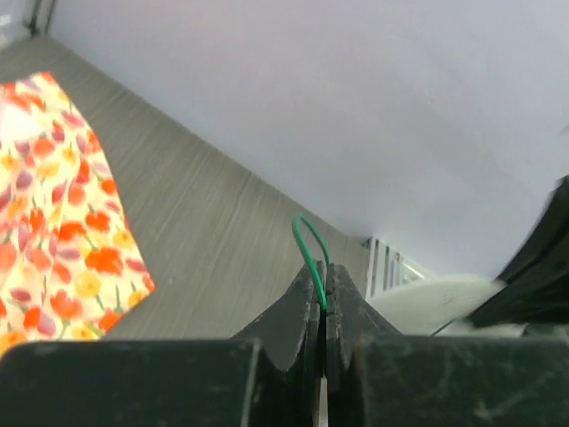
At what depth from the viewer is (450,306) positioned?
317 millimetres

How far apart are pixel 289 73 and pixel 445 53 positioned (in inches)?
9.94

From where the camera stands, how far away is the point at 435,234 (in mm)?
878

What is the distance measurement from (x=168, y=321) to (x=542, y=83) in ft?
2.147

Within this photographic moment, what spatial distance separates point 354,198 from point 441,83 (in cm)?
28.0

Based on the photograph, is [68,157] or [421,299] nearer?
[421,299]

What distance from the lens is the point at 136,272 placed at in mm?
565

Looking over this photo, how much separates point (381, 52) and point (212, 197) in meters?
0.363

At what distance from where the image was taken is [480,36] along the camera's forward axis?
0.621 m

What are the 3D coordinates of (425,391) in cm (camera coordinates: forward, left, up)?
(3.1, -1.0, -1.3)

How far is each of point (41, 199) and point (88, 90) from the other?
0.271 m

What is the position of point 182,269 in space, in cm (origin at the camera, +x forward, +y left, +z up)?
(63.6, 14.4, -8.0)

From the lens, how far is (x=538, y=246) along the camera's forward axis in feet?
0.966

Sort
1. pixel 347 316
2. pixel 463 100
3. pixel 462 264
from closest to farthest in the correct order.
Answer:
pixel 347 316, pixel 463 100, pixel 462 264

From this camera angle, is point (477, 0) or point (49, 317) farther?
point (477, 0)

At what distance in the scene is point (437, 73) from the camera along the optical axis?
0.672 metres

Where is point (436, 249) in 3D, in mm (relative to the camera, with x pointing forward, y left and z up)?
(904, -326, -78)

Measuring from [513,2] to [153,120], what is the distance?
0.596m

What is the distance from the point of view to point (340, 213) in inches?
35.20

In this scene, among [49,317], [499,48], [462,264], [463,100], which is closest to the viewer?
[49,317]

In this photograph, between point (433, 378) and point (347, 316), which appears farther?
point (347, 316)

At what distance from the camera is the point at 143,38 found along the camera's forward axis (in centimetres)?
74.7

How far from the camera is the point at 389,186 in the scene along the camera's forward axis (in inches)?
32.55
